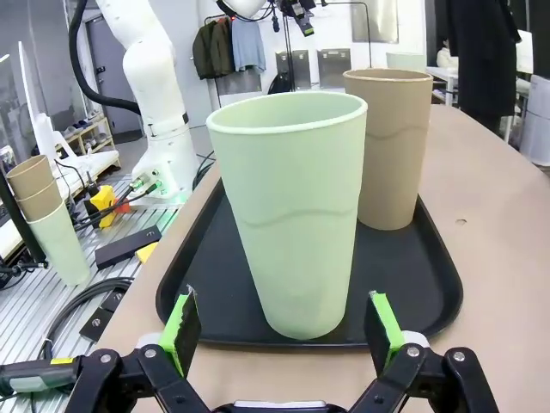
Checking: how far is the brown cup at (391, 146) from my camera right now (millimetres)? Format: JSON
=> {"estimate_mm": 261}
Is pixel (480, 230) out past 730 millimeters from the camera? Format: JSON
=> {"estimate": false}
How far back from pixel (265, 259) is pixel (16, 133) along the optical axis (millimetres)? Format: JSON
=> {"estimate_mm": 2071}
